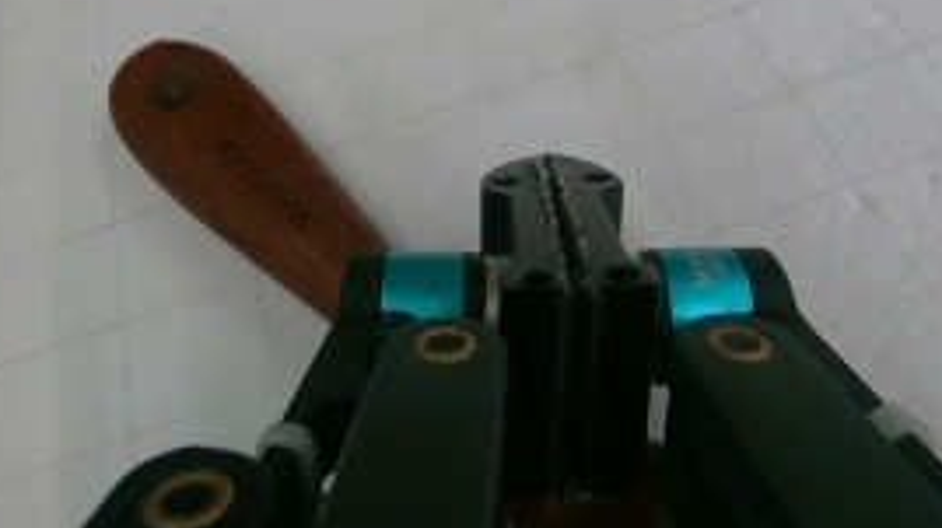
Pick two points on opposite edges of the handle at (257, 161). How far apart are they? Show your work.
Actual size ≈ 2.1 cm
Edges: (200, 219), (291, 128)
Apparent size = √((291 - 200)² + (219 - 128)²) = 129 px
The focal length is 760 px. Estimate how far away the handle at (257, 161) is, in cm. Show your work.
Distance from the camera = focal length × actual size / apparent size = 760 × 2.1 / 129 = 12.4 cm
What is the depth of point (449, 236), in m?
0.125
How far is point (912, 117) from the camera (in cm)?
12.3
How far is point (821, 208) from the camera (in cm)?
11.7
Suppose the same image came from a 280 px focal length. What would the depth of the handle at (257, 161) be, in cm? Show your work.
Distance from the camera = focal length × actual size / apparent size = 280 × 2.1 / 129 = 4.6 cm
